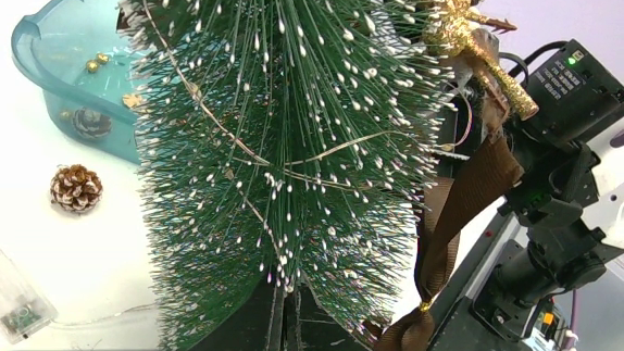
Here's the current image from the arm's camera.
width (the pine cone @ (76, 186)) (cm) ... 4.1
